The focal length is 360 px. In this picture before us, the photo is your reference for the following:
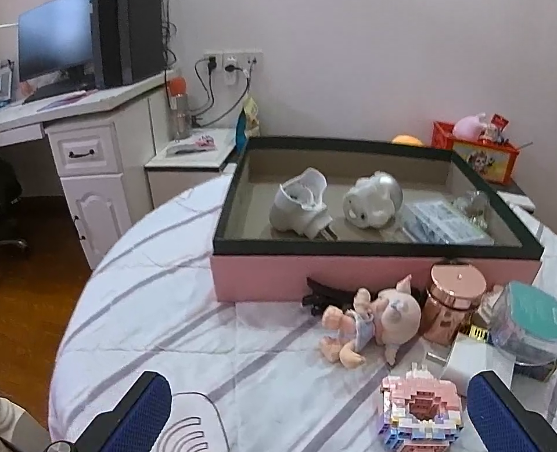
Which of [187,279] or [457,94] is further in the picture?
[457,94]

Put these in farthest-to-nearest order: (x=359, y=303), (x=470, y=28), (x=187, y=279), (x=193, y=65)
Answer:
(x=193, y=65) > (x=470, y=28) > (x=187, y=279) > (x=359, y=303)

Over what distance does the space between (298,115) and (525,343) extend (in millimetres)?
1395

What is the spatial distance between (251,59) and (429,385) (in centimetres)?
143.6

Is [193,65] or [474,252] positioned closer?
[474,252]

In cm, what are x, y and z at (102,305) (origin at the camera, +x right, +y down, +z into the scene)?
(-15.1, 6.3, 27.3)

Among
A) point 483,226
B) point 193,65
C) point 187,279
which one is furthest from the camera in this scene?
point 193,65

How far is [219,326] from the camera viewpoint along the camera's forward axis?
0.256m

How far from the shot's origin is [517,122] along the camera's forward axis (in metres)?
1.298

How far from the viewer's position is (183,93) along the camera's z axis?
1.367m

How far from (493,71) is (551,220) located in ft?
2.850

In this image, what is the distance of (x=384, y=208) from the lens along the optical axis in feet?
1.123

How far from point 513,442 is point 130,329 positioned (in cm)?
25.7

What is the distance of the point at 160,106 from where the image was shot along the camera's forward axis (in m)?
1.309

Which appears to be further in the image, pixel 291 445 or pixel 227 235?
pixel 227 235

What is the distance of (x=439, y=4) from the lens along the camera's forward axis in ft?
3.683

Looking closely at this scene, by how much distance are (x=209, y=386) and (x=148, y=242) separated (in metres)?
0.185

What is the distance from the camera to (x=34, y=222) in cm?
177.8

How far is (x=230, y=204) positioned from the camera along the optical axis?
12.81 inches

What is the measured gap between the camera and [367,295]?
0.233 meters

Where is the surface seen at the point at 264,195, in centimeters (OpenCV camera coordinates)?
(-1.7, -3.6, 42.6)

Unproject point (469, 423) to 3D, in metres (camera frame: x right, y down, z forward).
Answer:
(0.120, 0.124, 0.177)

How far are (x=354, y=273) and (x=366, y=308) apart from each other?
0.036 meters
